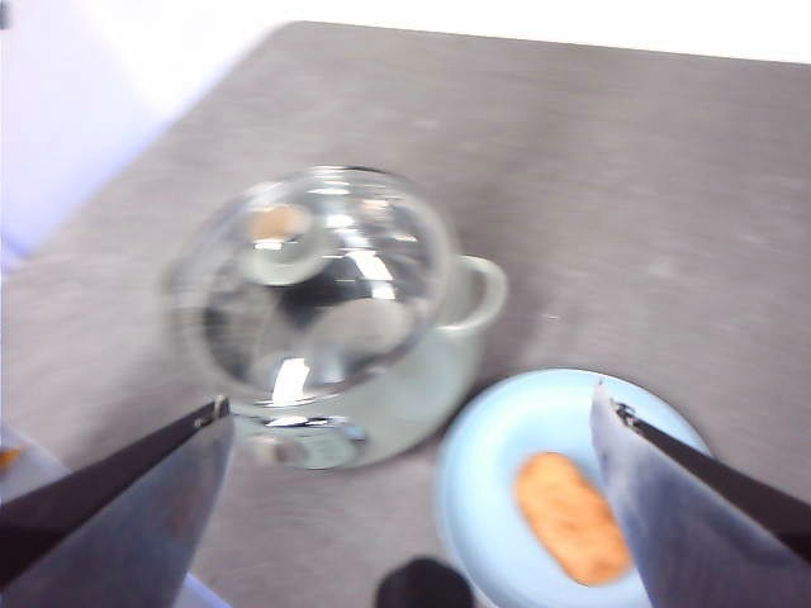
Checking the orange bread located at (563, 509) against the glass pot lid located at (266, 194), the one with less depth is the orange bread.
